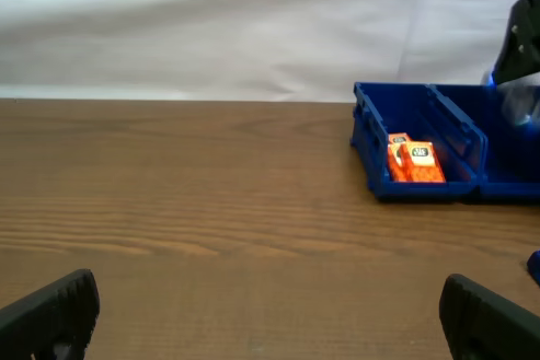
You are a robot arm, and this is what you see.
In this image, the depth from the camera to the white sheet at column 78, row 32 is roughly 21.1in.
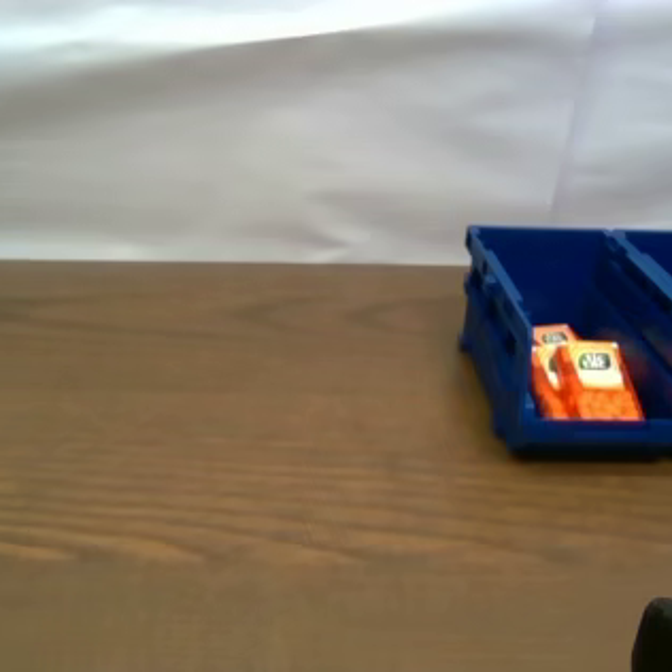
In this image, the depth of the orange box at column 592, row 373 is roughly 15.2in.
